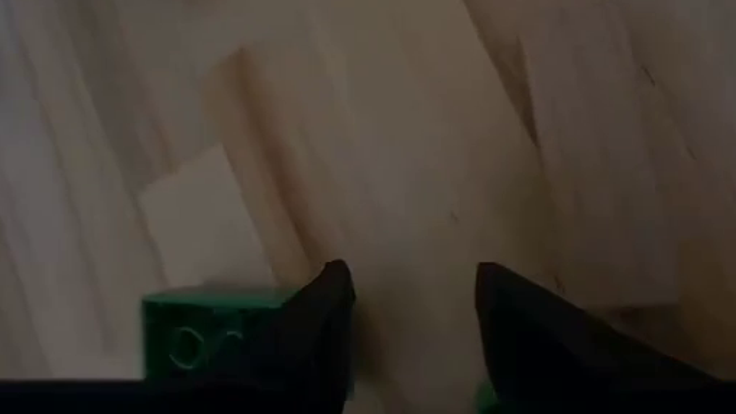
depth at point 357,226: 15.2 cm
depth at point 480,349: 13.9 cm
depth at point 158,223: 17.9 cm
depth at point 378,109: 14.9 cm
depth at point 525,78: 13.4 cm
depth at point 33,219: 20.1 cm
